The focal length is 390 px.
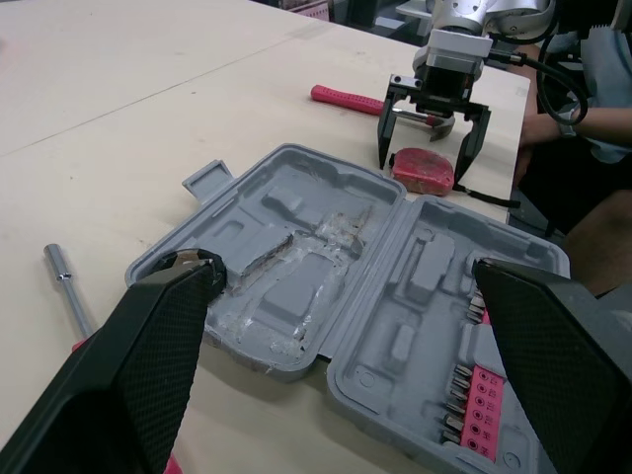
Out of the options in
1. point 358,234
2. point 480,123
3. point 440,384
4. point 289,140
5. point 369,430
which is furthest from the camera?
point 289,140

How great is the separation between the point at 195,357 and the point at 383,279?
0.17 metres

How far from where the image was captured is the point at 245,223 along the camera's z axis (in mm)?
282

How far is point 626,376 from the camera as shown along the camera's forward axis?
2.16 inches

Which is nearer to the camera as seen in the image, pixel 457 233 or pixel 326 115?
pixel 457 233

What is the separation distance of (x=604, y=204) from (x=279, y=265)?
853 millimetres

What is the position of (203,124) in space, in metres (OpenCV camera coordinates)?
(-0.115, -0.123, 0.409)

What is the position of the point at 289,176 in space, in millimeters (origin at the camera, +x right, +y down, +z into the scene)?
(-21, -57, 341)

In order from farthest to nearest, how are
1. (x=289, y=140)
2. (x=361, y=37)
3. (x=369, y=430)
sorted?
1. (x=361, y=37)
2. (x=289, y=140)
3. (x=369, y=430)

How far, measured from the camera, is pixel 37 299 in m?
0.23

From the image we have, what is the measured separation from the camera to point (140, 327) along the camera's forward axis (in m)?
0.06

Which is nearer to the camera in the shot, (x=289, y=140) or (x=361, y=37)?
(x=289, y=140)

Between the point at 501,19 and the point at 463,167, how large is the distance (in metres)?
0.13

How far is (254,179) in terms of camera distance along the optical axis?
0.32 m

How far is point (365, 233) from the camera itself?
0.940 ft

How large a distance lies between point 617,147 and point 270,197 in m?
0.86

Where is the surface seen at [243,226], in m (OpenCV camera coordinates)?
(-0.050, -0.011, 0.279)

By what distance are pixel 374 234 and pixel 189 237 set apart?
13.0 cm

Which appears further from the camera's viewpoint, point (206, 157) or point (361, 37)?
point (361, 37)

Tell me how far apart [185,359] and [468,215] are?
0.28m

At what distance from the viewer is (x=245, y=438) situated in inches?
7.32

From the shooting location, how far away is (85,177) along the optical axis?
1.051 feet

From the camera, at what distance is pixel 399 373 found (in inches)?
8.38
